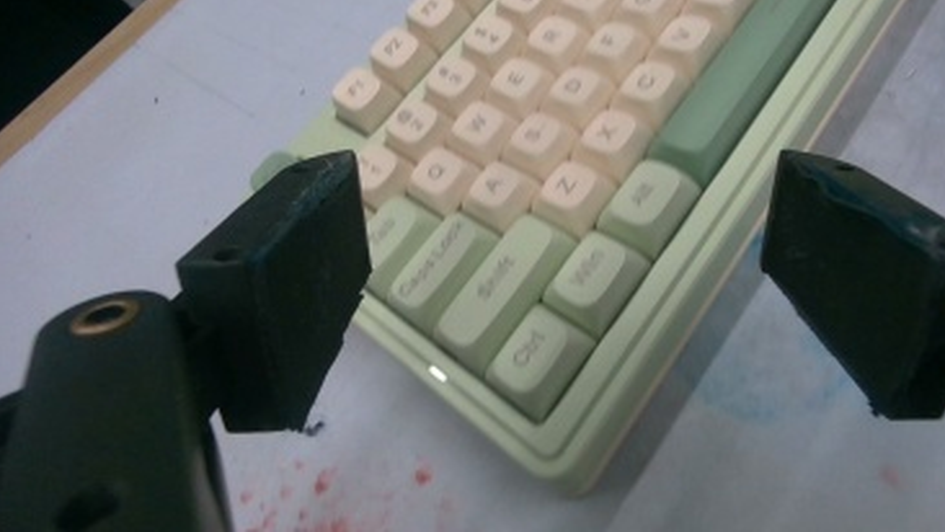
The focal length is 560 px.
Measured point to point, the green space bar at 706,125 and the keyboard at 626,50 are 0.04m apart.
